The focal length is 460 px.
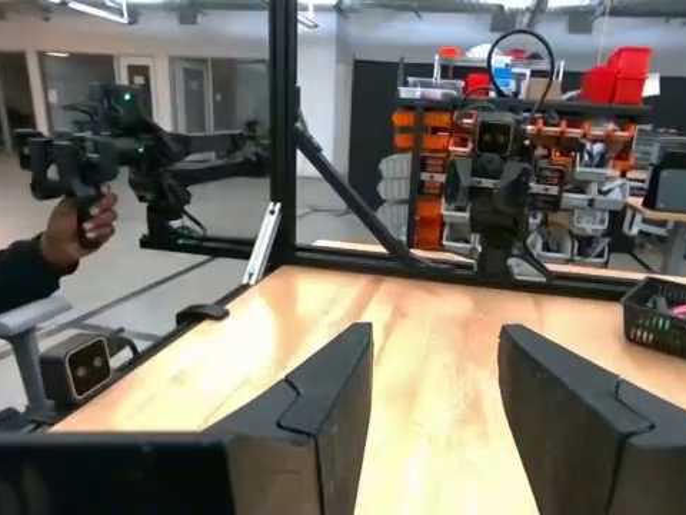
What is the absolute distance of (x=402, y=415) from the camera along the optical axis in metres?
0.41

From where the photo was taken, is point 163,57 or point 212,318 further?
point 163,57

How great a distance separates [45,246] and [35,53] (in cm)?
574.1

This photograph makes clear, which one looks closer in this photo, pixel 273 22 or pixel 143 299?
pixel 273 22

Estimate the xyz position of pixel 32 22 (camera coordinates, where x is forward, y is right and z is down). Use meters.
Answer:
(5.079, -3.165, -2.413)

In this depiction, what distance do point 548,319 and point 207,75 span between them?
5.05 m

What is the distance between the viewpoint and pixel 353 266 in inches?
30.96

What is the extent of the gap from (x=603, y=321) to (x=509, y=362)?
0.62 meters

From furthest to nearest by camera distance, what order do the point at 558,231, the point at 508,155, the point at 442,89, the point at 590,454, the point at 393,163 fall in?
the point at 393,163 → the point at 442,89 → the point at 558,231 → the point at 508,155 → the point at 590,454

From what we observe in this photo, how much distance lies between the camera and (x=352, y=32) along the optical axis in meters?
4.76

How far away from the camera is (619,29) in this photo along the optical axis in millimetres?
3974

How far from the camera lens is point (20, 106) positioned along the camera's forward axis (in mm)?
5225

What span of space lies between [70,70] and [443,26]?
12.795 feet

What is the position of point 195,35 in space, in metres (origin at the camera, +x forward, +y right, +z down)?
(4.901, -1.495, -2.276)

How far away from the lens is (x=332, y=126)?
195.63 inches

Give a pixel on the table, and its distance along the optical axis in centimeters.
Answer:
(243, 351), 51.7 centimeters

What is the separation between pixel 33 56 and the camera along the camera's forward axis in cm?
514.0

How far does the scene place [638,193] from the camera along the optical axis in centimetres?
217.6
